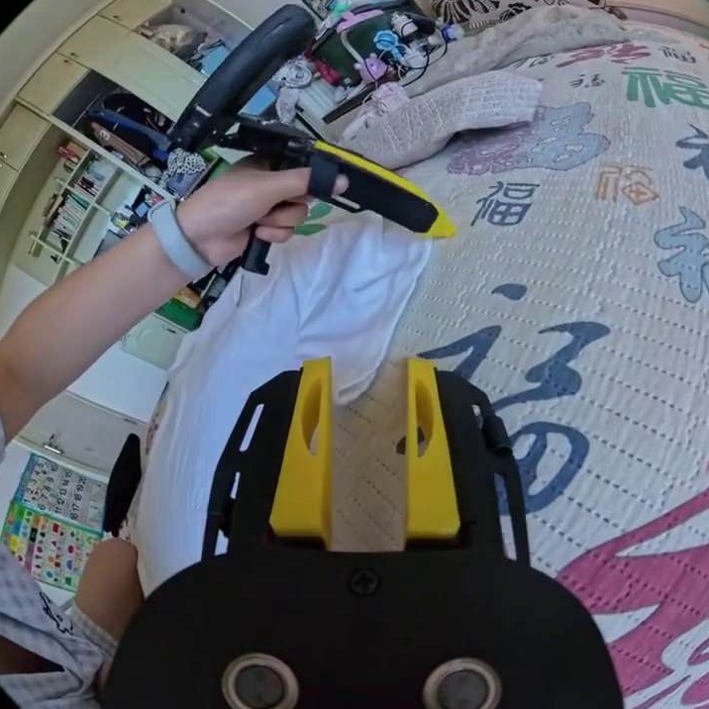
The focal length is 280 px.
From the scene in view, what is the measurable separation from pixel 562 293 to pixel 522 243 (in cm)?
5.5

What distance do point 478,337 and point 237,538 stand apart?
15.6 centimetres

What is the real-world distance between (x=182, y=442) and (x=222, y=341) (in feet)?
0.641

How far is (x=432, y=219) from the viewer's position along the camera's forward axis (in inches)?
7.94

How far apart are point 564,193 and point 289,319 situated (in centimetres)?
30.9

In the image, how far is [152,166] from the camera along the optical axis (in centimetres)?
155.0

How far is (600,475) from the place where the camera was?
8.2cm

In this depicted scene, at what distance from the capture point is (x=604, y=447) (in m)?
0.086

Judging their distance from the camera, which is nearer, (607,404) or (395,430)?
(607,404)

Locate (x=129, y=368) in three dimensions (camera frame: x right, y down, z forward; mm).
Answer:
(-2393, 123, 2412)

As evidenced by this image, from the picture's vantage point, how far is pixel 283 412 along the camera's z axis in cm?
9.0

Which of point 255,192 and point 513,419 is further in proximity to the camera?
point 255,192

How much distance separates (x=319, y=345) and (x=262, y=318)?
0.570 ft

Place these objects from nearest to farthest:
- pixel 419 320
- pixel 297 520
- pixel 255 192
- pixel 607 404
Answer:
pixel 297 520, pixel 607 404, pixel 255 192, pixel 419 320

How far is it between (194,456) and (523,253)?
0.461m

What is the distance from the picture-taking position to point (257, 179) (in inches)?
6.25

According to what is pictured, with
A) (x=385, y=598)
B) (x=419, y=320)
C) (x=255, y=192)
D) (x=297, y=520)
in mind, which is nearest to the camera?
(x=385, y=598)

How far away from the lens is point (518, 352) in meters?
0.137

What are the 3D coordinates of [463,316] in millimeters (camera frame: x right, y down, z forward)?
(71, -25, 172)

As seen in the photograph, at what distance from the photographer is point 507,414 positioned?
125 mm

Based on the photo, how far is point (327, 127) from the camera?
1247 millimetres

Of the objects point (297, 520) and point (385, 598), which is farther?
point (297, 520)

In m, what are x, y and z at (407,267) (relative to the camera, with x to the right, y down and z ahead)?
(0.045, -0.075, 0.231)
